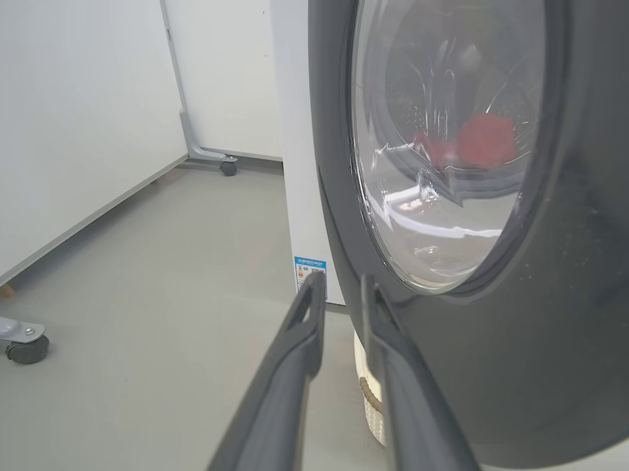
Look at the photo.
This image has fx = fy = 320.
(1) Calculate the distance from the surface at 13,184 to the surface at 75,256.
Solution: 24.4 cm
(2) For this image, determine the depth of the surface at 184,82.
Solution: 105.5 cm
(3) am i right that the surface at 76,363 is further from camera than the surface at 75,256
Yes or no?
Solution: no
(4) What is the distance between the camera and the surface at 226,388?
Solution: 54.8 cm
